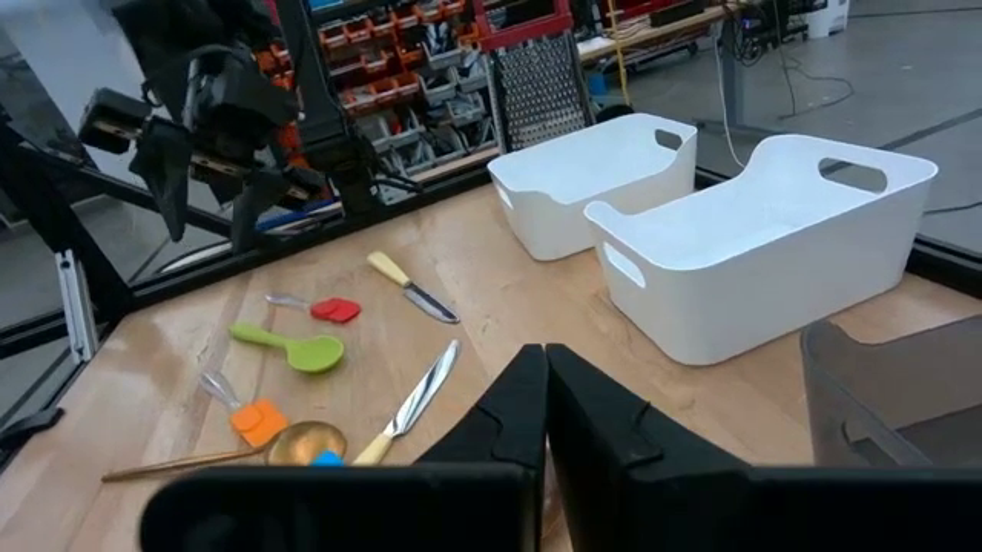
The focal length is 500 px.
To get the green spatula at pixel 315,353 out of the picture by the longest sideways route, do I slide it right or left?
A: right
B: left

A

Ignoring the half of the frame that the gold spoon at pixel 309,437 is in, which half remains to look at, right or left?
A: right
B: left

A

